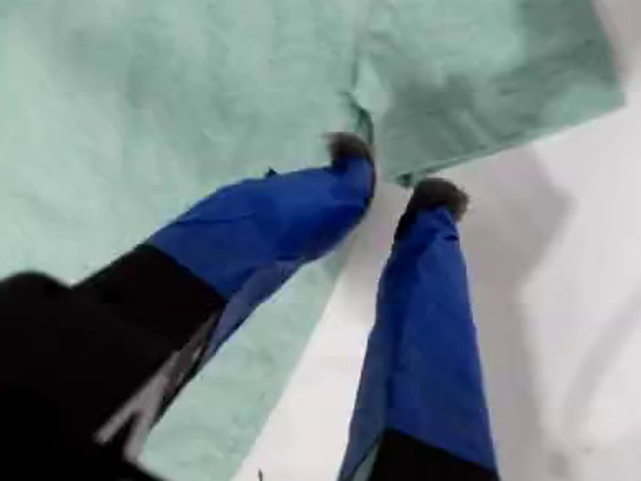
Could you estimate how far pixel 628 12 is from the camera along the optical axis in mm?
229

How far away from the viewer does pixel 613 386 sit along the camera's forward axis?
0.258m

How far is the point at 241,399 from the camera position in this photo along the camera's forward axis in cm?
32.9

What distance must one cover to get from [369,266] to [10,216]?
0.173 metres

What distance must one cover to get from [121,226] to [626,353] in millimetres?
201

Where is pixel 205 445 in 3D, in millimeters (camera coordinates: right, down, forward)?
(-47, 85, 340)

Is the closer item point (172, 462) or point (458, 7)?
point (458, 7)

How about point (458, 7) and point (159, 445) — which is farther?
point (159, 445)

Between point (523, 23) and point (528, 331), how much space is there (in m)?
0.101

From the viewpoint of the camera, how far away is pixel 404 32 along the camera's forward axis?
0.251 metres

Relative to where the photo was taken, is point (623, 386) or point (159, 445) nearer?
point (623, 386)

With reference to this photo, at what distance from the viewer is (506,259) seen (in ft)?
0.867

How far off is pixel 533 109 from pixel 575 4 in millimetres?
33

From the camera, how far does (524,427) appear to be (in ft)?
0.904

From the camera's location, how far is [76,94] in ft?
1.110

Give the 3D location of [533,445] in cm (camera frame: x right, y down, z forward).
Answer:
(7.4, 7.2, 27.6)

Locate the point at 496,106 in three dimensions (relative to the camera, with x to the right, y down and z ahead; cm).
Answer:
(5.5, -4.2, 24.7)

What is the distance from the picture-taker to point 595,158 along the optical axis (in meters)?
0.243

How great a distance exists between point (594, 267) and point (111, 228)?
0.634ft

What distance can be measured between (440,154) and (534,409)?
0.310 ft

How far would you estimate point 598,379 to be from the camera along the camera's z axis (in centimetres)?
26.0
